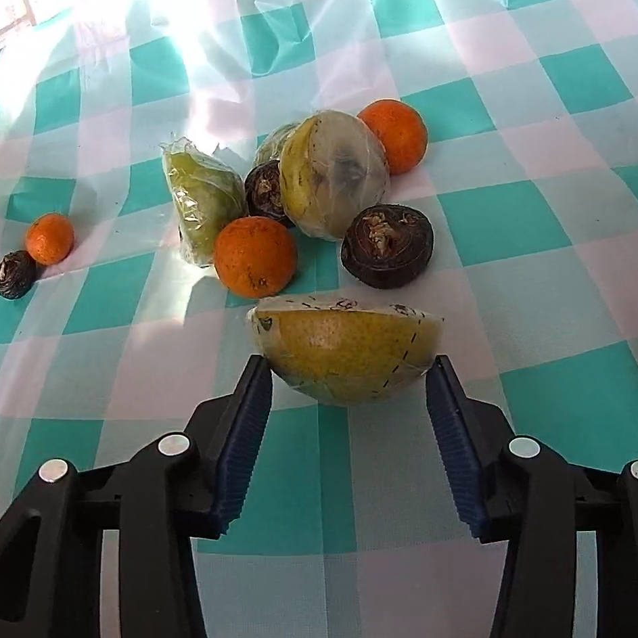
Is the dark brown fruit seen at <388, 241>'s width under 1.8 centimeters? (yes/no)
No.

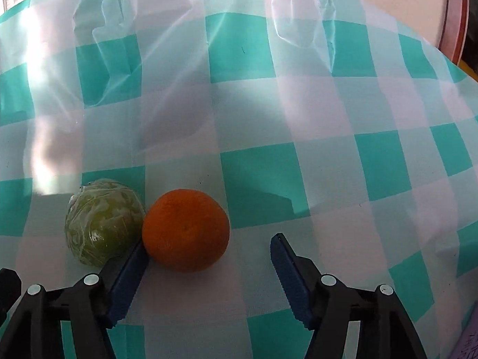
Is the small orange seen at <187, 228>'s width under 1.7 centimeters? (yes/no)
No.

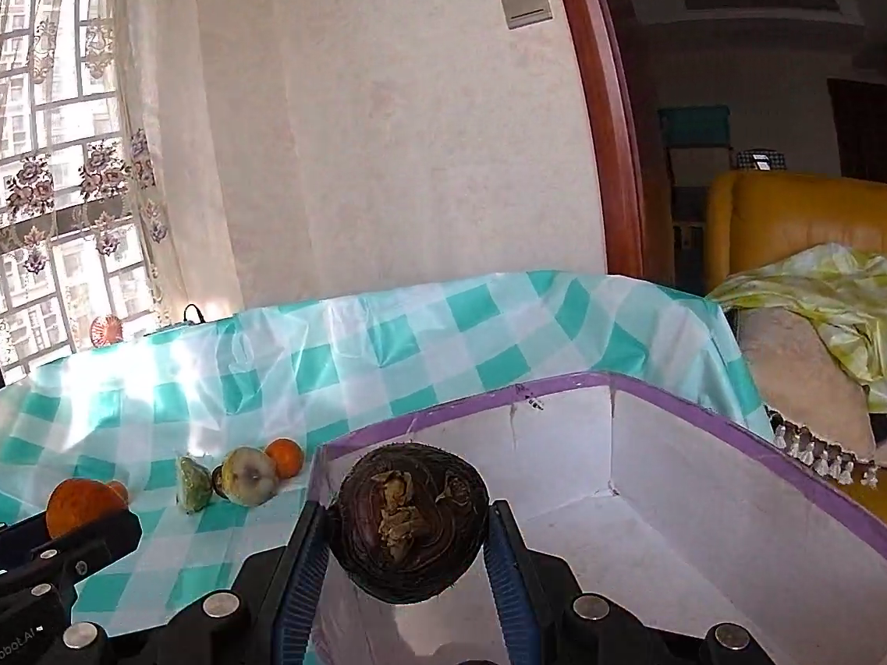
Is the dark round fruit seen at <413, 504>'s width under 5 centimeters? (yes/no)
Yes.

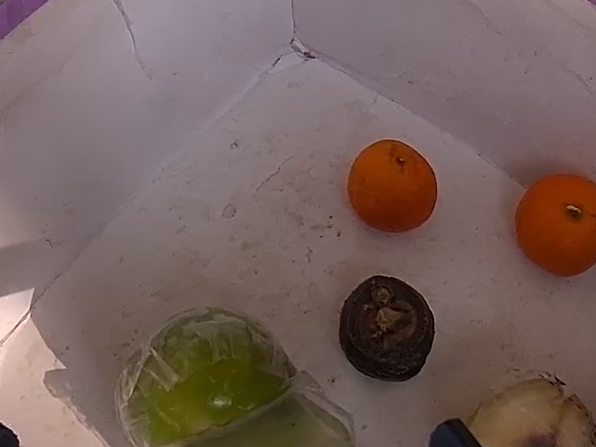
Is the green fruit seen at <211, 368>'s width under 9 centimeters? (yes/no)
Yes.

